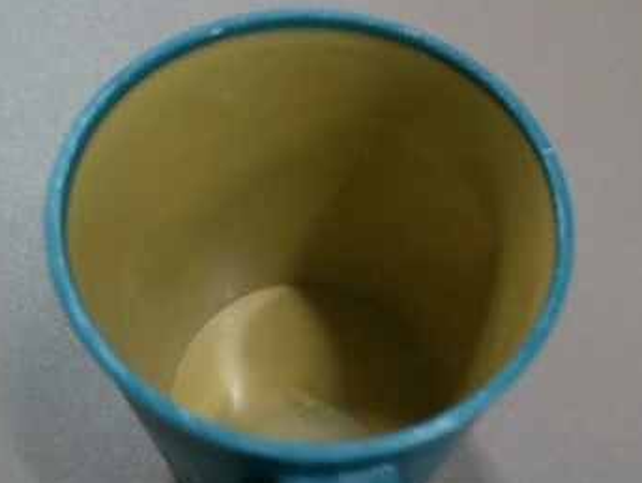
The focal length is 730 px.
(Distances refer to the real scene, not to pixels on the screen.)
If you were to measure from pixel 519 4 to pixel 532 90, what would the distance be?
0.144 feet

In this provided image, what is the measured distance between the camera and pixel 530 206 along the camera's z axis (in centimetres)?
11.3

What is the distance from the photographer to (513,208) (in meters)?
0.120

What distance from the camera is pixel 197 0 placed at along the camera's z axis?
274 mm

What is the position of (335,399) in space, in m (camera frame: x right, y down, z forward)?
(0.004, 0.040, 0.179)

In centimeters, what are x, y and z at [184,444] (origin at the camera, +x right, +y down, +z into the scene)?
(-1.9, 2.8, 10.0)

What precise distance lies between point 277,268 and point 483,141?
76 millimetres

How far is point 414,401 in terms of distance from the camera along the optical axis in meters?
0.179

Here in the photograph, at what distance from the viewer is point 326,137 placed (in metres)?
0.143

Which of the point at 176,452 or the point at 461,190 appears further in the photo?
the point at 461,190

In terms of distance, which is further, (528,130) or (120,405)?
(120,405)

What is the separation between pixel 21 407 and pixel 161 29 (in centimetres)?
14.1

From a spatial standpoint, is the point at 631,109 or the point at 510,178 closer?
the point at 510,178

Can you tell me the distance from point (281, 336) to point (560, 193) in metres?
0.097

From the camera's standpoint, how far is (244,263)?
6.89 inches

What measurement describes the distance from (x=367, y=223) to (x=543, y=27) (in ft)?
0.512

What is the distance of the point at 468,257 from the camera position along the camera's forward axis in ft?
0.467

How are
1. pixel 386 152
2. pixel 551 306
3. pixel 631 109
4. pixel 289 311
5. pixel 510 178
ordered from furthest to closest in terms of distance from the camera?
pixel 631 109
pixel 289 311
pixel 386 152
pixel 510 178
pixel 551 306

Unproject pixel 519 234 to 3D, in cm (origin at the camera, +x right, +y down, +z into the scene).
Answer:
(3.3, -0.1, 11.8)

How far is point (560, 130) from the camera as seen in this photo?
249 millimetres

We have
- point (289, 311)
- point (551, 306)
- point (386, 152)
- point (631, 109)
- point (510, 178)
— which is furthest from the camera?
point (631, 109)

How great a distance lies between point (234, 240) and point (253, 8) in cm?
13.6

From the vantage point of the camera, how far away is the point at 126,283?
5.33 inches
